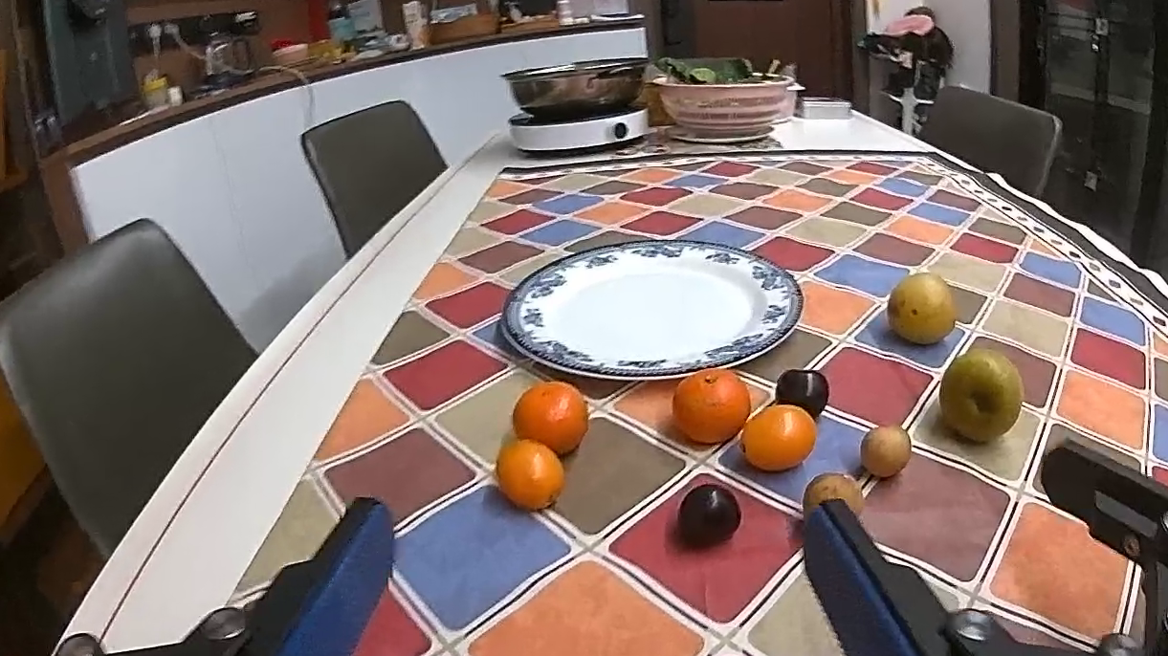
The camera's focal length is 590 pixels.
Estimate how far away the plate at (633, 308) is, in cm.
42.9
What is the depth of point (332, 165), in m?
0.903
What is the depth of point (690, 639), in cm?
20.5
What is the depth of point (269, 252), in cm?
115.9
